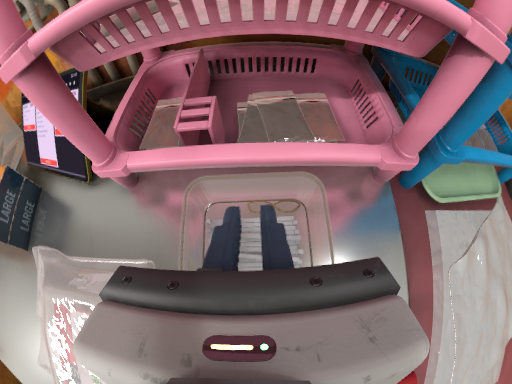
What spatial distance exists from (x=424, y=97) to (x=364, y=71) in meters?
0.155

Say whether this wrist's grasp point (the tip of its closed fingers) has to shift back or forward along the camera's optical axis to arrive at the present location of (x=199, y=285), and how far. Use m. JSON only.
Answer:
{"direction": "back", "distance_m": 0.096}

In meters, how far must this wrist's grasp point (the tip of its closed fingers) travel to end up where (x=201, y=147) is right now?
0.081

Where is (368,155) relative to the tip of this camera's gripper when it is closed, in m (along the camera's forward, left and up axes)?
(0.018, -0.112, 0.054)

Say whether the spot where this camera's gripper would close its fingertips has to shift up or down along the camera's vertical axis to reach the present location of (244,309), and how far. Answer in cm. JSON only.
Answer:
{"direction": "down", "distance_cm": 1.6}

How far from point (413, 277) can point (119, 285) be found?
304 millimetres

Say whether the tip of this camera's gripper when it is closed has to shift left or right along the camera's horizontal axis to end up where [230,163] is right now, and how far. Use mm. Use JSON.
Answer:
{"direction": "left", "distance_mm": 19}

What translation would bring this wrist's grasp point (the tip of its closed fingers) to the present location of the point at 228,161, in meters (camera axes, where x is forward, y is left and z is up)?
(0.023, 0.020, 0.046)

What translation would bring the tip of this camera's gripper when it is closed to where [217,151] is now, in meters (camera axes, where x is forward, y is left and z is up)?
(0.024, 0.031, 0.056)

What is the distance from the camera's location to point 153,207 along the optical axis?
0.231m

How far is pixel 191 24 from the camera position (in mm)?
93

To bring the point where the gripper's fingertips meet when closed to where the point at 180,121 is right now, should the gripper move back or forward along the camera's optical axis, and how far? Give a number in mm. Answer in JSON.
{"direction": "forward", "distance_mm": 33}

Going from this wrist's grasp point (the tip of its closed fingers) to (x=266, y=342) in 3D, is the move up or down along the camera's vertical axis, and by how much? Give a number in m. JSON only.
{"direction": "down", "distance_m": 0.019}

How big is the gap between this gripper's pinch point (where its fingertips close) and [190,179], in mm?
116

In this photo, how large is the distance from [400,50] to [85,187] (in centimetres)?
39.9

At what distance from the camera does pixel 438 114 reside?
117mm

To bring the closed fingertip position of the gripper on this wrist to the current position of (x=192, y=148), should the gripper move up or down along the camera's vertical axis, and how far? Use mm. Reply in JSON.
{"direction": "up", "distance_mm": 60}

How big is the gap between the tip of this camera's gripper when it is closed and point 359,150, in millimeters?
121

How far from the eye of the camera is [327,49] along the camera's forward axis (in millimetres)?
267

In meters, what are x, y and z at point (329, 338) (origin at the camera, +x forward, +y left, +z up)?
(0.044, -0.019, -0.039)
